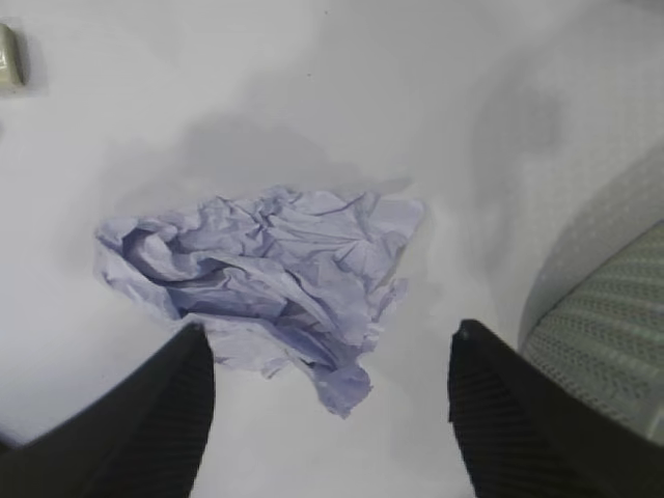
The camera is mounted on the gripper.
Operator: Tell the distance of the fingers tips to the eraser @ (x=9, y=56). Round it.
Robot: 6 inches
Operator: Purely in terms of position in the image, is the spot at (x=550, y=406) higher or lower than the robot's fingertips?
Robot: Lower
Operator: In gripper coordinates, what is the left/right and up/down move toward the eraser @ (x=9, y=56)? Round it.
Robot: Left 5 inches and up 2 inches
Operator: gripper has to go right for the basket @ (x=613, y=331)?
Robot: Yes
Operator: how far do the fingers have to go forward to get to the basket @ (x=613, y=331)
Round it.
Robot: 2 inches
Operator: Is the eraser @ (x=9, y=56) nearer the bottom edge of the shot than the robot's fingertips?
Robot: No
